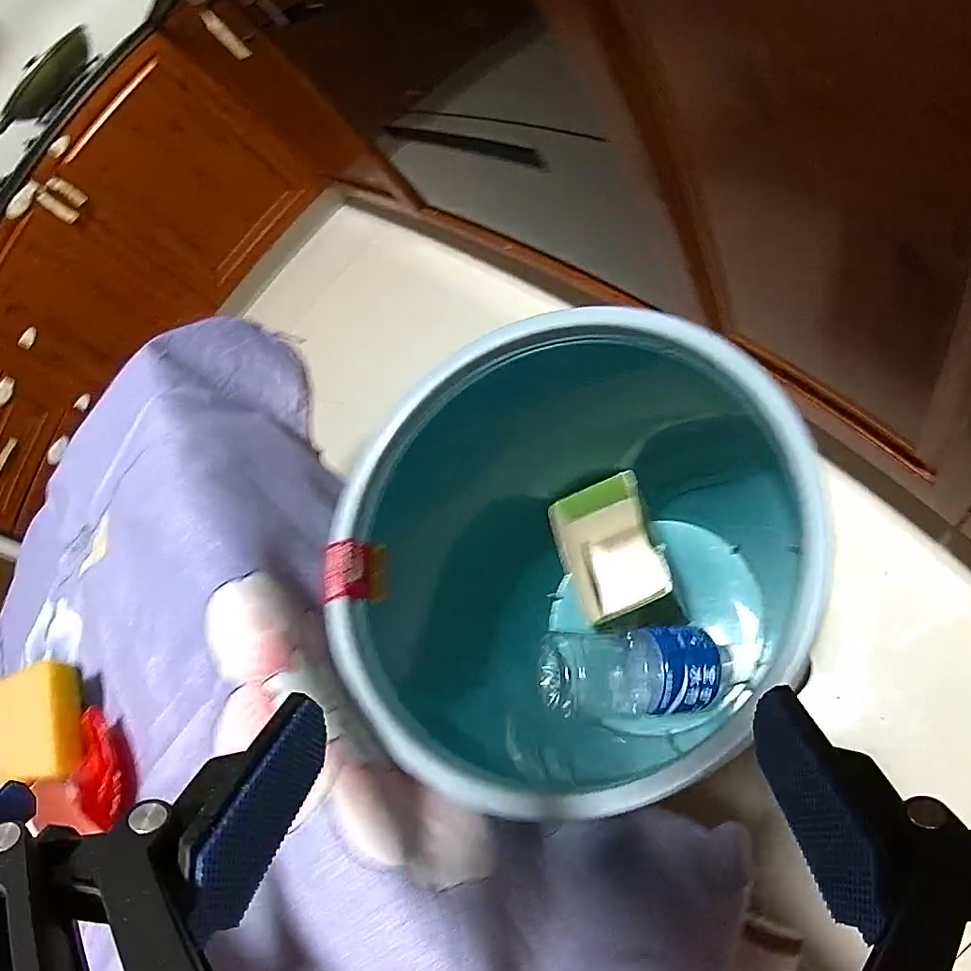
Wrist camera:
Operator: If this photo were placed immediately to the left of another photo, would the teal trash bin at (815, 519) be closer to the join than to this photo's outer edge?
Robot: yes
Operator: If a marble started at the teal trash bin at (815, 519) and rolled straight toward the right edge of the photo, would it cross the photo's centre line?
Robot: no
